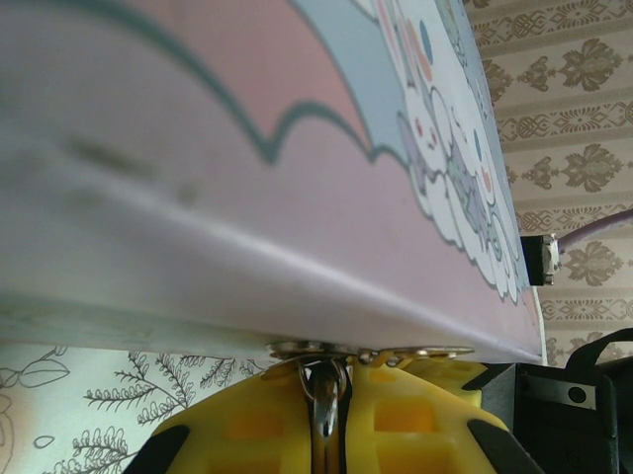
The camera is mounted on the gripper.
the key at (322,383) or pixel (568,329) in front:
the key at (322,383)
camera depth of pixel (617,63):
513 millimeters
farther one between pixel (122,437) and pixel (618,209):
pixel (618,209)
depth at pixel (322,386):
68 millimeters
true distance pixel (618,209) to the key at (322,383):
636 millimeters
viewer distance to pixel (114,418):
110 millimeters
